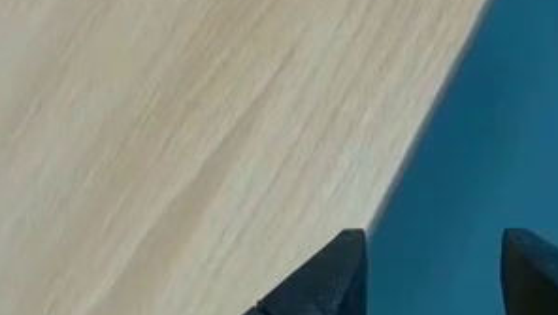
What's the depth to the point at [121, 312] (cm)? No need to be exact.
19 centimetres
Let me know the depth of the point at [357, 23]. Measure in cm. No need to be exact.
20 centimetres
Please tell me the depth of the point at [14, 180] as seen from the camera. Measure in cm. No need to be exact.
21 centimetres
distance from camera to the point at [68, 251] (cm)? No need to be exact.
20 centimetres
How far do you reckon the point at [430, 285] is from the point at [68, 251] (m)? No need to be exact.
0.20 metres
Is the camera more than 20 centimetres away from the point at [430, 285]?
yes
